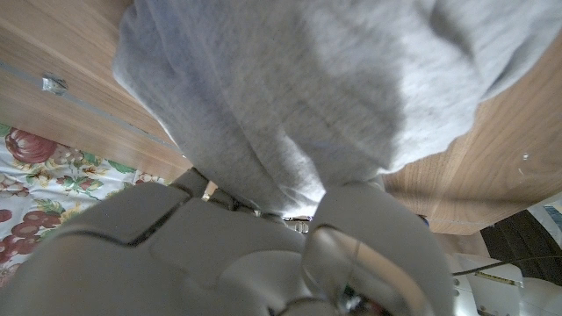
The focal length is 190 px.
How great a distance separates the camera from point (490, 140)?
0.545 ft

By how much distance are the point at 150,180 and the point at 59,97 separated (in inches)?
13.01

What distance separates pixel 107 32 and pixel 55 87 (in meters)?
0.126

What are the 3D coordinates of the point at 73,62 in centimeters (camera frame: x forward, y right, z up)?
(16.2, -17.0, 7.7)

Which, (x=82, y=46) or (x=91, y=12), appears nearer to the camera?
(x=91, y=12)

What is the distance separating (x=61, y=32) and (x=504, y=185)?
45.9cm

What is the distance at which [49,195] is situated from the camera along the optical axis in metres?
0.380

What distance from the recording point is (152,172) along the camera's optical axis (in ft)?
1.586

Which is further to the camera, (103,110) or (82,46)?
(103,110)

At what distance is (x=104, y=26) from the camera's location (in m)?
0.126

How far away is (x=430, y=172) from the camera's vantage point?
0.240 metres

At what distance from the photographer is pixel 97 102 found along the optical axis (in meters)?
0.214

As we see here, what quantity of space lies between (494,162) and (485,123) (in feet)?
0.275

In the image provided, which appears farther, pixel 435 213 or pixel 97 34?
pixel 435 213

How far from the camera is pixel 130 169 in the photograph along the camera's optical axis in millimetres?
482

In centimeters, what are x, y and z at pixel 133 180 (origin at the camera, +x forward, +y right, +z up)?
(48.7, -35.9, -4.1)

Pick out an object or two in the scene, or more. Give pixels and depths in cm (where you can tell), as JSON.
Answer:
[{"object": "shirt", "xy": [298, 96]}, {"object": "condiment packet", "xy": [54, 85], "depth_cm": 19.1}]

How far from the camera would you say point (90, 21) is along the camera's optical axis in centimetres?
12.4
